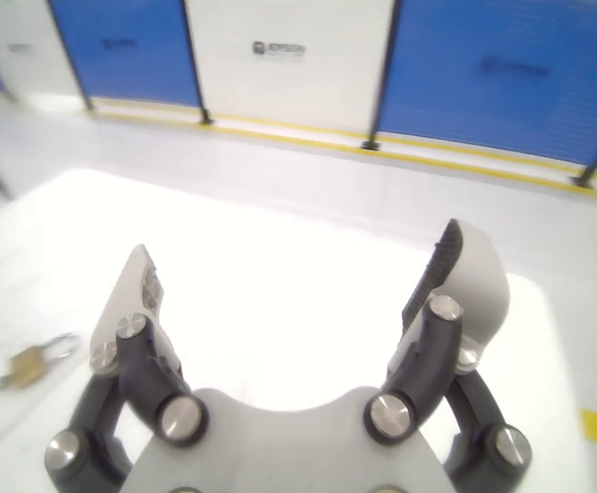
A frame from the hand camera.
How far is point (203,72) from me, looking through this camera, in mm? 2115 millimetres.
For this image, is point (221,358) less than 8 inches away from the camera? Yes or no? No
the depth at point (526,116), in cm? Its depth is about 163.6 centimetres.
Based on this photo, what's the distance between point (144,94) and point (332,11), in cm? approx 185.8 centimetres
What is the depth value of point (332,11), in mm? It's about 1584 millimetres away.
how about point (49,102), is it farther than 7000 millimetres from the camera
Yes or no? No
